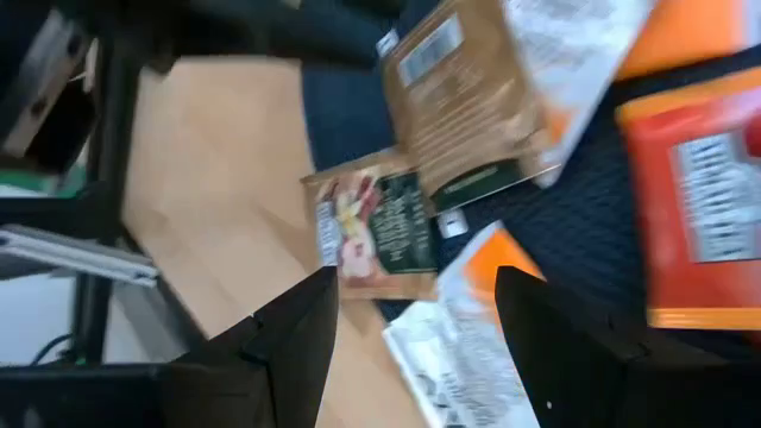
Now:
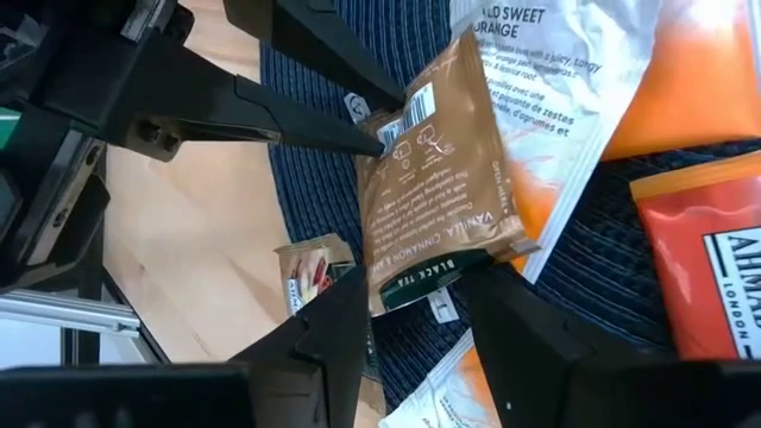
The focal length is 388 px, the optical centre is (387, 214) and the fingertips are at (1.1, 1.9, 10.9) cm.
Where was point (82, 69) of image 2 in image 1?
out of view
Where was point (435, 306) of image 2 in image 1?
[445, 222]
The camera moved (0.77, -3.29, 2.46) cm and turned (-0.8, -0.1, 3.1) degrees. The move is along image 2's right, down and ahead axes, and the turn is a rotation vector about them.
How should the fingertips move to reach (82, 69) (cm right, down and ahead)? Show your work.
Same point in image 1: out of view, so can't triangulate
Estimated depth ≈ 10.0 cm
Right of the camera ≈ -8.0 cm
Down from the camera ≈ -3.8 cm
Offset = (right, down, depth) − fingertips = (-8.0, -3.8, 10.0) − (1.1, 1.9, 10.9) = (-9.1, -5.7, -0.9) cm
Between the fingers? no
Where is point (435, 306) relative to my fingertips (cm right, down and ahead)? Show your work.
Same point in image 1: (445, 222)
Lens distortion: small
Corrected for the turn = (445, 222) rotated by (0.8, 0.1, -3.1) degrees = (446, 213)
Shift in y = 213 − 306 = -93 px
Pixels from centre = 213 − 214 = -1 px
Depth = (focal length × move down − pixels from centre × move ahead) ÷ shift = (388 × (-3.29) − (-1) × 2.46) ÷ (-93) = (-1276.52 − (-2.46)) ÷ (-93) = -1274.06 ÷ (-93) = 13.7 cm
Right of the camera = (x − centre x) × depth ÷ focal length = (435 − 387) × 13.7 ÷ 388 = 1.7 cm
Down from the camera = (y − centre y) × depth ÷ focal length = (306 − 214) × 13.7 ÷ 388 = 3.2 cm
Offset = (right, down, depth) − fingertips = (1.7, 3.2, 13.7) − (1.1, 1.9, 10.9) = (0.6, 1.3, 2.8) cm
Between the fingers? no
